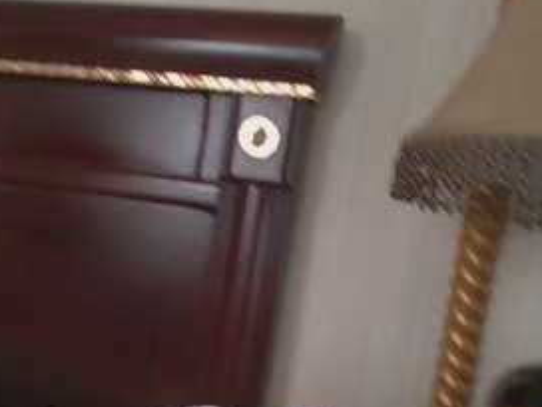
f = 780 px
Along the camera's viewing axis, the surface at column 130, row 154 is 39.7 inches out.
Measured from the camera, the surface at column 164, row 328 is 39.2 inches away.
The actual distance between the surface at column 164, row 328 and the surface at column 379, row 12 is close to 19.3 inches.
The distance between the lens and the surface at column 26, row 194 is 40.8 inches.
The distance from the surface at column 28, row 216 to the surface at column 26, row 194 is 1.2 inches.
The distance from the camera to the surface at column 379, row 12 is 41.4 inches.
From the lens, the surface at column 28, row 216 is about 40.8 inches away.
